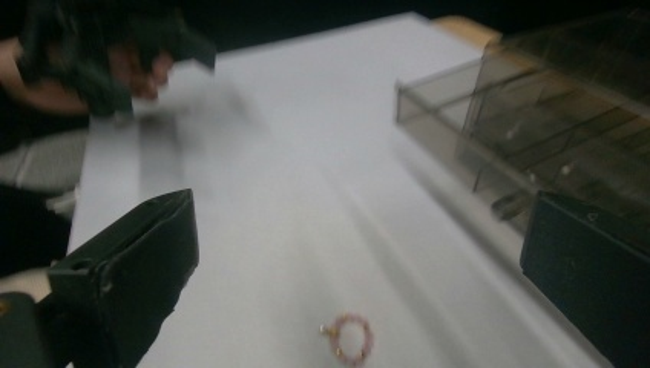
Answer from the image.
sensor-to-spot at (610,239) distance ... 7 cm.
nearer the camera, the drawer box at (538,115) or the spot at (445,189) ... The drawer box at (538,115).
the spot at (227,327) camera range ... 20 cm.
